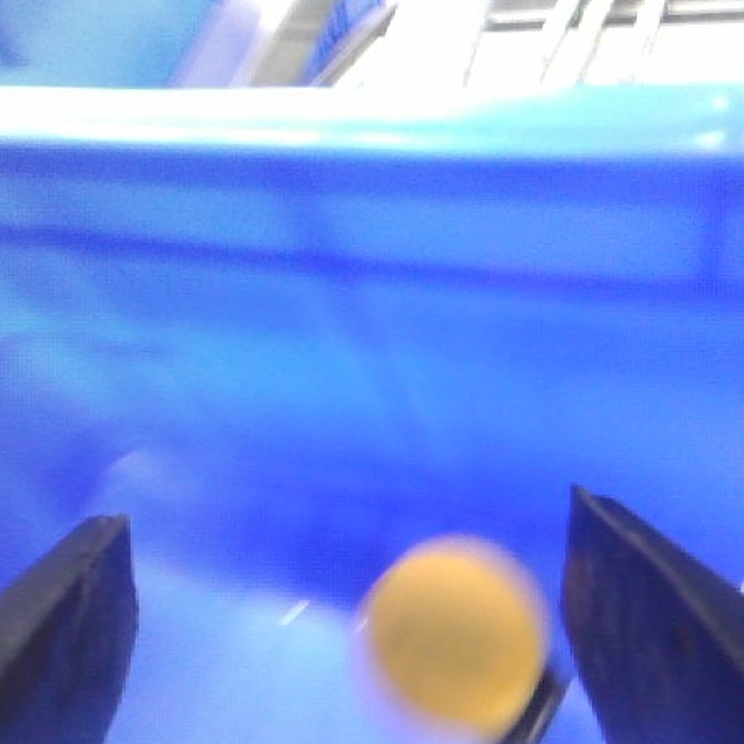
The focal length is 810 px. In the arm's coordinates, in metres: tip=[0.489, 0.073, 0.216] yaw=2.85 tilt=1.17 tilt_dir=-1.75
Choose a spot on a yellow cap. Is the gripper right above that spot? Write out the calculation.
Yellow cap: pixel (453, 617)
Going straight down, the gripper lands at: (424, 705)
Gap right in the picture ~ 0.008 m
Gap up in the picture ~ 0.016 m
Picture right, in the arm's axes = (cos(yaw), sin(yaw)) = (cos(2.85), sin(2.85)) = (-0.958, 0.287)
Picture up, in the arm's axes = (-sin(yaw), cos(yaw)) = (-0.287, -0.958)
Move = gap right * picture right + gap up * picture up = 0.008 * (-0.958, 0.287) + 0.016 * (-0.287, -0.958) = (-0.012, -0.013) m
Goal = tip + move = (0.489, 0.073) + (-0.012, -0.013) = (0.477, 0.060) m
Distance to move = sqrt((-0.012)**2 + (-0.013)**2) = 0.018 m
Lined up (within 0.02 m)? 0.018 < 0.02, so yes
